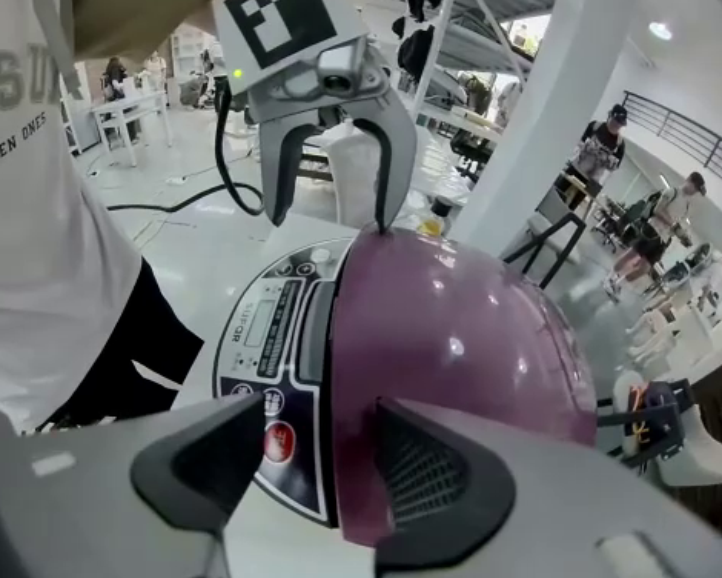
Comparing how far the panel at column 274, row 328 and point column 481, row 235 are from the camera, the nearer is the panel at column 274, row 328.
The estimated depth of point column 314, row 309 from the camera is 0.159m.
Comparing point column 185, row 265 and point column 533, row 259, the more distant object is point column 533, row 259.
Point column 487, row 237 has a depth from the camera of 1.171m.
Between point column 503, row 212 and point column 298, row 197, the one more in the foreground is point column 503, row 212.
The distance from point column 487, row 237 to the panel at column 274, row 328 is 1.295m.
